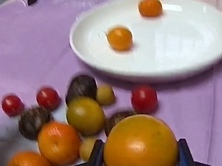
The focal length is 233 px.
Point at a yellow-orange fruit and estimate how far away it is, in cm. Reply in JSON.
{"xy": [140, 152], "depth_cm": 9.5}
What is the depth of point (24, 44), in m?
0.40
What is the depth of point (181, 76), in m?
0.28
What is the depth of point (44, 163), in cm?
19.0
